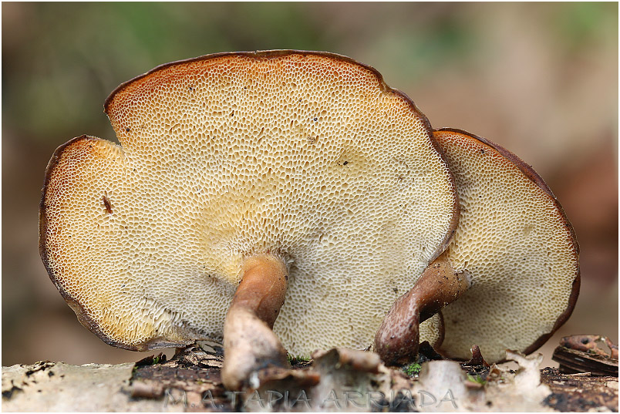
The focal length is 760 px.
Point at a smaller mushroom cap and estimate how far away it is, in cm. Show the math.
Location: (503, 254)
Edges: (494, 143), (503, 356)
Span in pixels = √((503 − 494)² + (356 − 143)²) = 213 px
Real span ≈ 2.5 cm
Distance from the camera = focal length × real span ÷ span in pixels = 760 × 2.5 ÷ 213 = 8.9 cm
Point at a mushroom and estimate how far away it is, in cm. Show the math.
Location: (246, 208)
Edges: (39, 242), (449, 174)
Span in pixels = √((449 − 39)² + (242 − 174)²) = 416 px
Real span ≈ 4.6 cm
Distance from the camera = focal length × real span ÷ span in pixels = 760 × 4.6 ÷ 416 = 8.4 cm
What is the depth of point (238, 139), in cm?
8.0
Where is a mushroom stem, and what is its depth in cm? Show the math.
Location: (254, 322)
Edges: (240, 388), (269, 254)
Span in pixels = √((269 − 240)² + (388 − 254)²) = 137 px
Real span ≈ 1.3 cm
Distance from the camera = focal length × real span ÷ span in pixels = 760 × 1.3 ÷ 137 = 7.2 cm
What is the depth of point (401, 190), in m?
0.085
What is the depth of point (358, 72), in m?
0.077
